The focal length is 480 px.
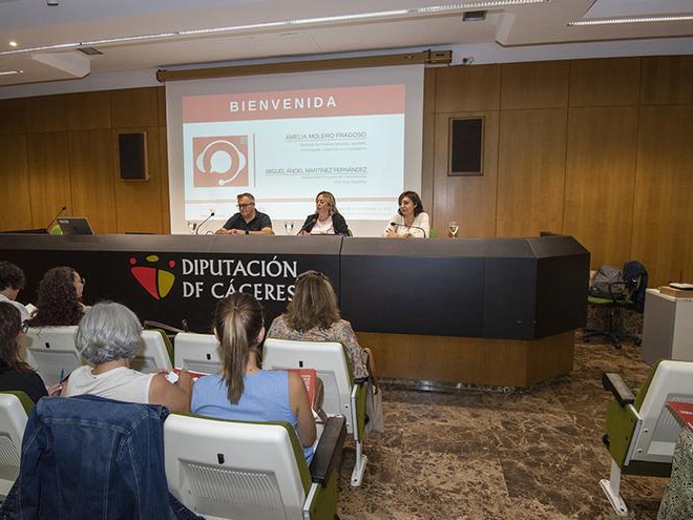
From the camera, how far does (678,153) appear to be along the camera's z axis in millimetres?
5760

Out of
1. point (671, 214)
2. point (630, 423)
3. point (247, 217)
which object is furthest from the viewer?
point (671, 214)

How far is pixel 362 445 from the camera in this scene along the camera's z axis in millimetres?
2896

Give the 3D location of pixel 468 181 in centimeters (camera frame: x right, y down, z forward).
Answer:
(156, -101, 618)

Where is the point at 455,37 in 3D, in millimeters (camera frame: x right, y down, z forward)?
(1287, -2655, 5740)

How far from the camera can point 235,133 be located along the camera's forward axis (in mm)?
6569

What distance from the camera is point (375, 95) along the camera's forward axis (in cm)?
609

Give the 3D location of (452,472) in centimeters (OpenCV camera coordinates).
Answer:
(58, 117, 265)

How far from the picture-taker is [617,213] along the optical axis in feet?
19.5

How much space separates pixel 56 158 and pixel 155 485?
7705mm

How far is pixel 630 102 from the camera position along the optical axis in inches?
226

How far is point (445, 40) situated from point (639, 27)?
2.01 meters

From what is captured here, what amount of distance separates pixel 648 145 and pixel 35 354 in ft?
21.2

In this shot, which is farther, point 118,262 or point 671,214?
point 671,214

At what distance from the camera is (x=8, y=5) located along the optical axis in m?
4.76

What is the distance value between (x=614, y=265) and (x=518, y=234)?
3.89 feet

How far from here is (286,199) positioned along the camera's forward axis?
6.52 m

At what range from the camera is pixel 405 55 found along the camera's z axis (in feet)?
19.6

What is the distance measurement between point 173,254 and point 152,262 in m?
0.22

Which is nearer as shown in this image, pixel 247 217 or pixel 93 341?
pixel 93 341

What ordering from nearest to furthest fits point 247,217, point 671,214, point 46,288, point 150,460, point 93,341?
point 150,460 → point 93,341 → point 46,288 → point 247,217 → point 671,214

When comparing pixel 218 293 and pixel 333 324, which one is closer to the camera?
pixel 333 324

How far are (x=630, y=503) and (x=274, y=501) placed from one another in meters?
1.96
